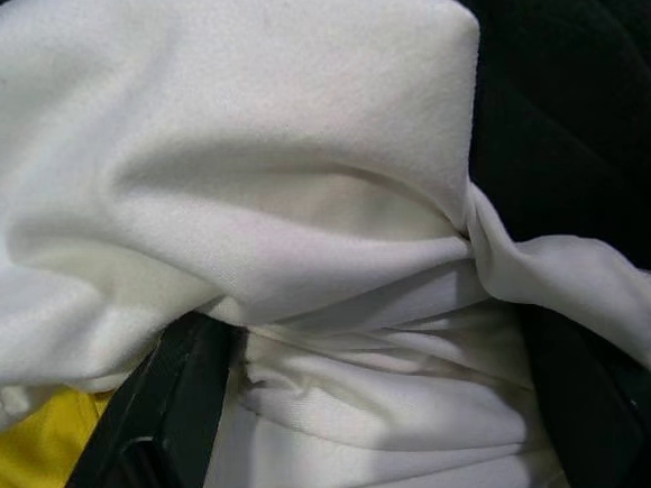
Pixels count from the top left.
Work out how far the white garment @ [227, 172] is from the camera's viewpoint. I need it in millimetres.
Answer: 65 mm.
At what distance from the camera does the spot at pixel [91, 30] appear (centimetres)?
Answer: 7 cm.
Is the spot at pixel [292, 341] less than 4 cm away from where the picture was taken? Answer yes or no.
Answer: No.
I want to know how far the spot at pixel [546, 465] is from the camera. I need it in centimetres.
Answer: 9 cm.
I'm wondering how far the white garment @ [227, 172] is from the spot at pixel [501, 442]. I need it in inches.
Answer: 3 in.
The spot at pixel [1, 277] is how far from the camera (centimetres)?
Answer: 8 cm.
